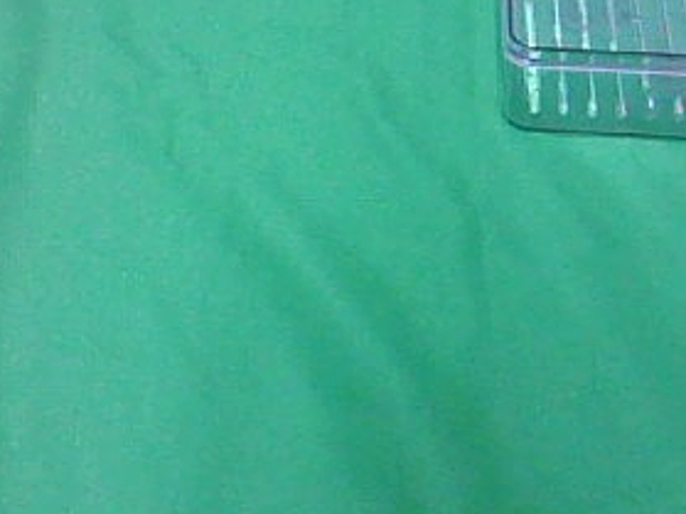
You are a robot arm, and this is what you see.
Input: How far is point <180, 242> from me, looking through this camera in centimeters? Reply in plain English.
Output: Point <180, 242> sits 42.5 cm from the camera.
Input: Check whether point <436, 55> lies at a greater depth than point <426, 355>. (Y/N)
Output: Y
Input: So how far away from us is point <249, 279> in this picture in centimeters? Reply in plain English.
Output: The depth of point <249, 279> is 41.9 cm.
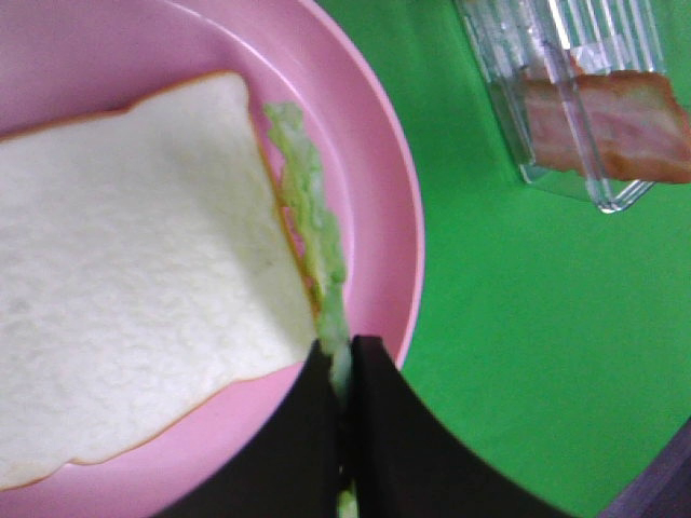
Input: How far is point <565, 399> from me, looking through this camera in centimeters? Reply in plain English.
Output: Point <565, 399> sits 30.9 cm from the camera.
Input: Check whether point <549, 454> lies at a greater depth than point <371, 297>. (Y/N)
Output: Y
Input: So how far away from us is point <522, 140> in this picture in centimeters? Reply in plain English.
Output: The depth of point <522, 140> is 25.0 cm.
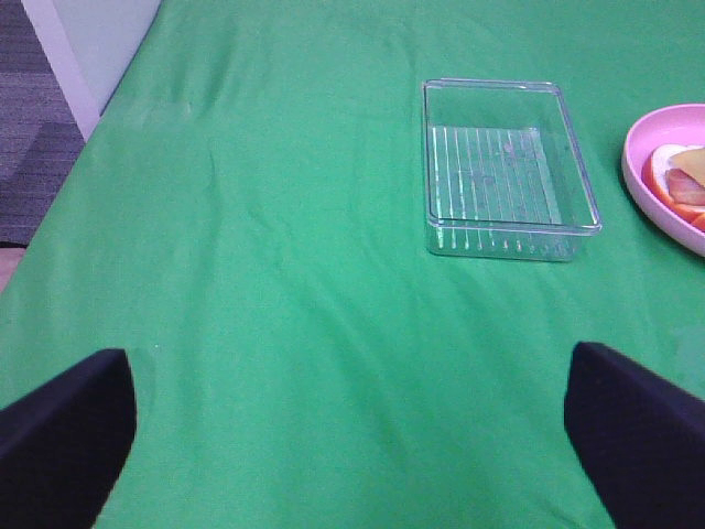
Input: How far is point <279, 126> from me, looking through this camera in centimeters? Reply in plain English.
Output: Point <279, 126> sits 56.4 cm from the camera.
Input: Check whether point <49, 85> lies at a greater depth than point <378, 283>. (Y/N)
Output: Y
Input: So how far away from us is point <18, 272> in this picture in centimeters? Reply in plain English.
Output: The depth of point <18, 272> is 43.7 cm.
